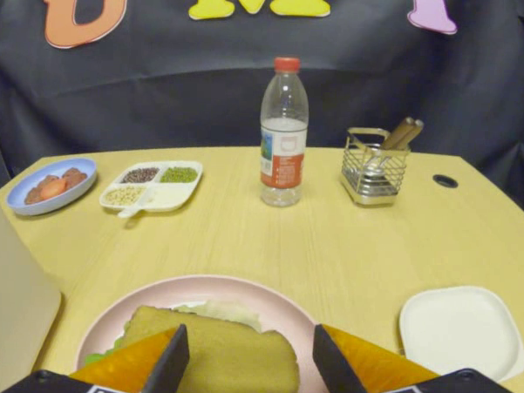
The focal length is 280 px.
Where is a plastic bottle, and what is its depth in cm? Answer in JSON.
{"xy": [285, 96], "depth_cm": 32.4}
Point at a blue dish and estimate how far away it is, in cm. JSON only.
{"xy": [53, 170], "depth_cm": 49.7}
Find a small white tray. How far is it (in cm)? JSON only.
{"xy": [166, 196], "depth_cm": 41.7}
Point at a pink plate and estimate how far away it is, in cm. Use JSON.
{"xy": [282, 314], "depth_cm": 22.6}
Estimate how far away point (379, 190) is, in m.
0.402
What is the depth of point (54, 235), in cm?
34.3
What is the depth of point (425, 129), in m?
0.703
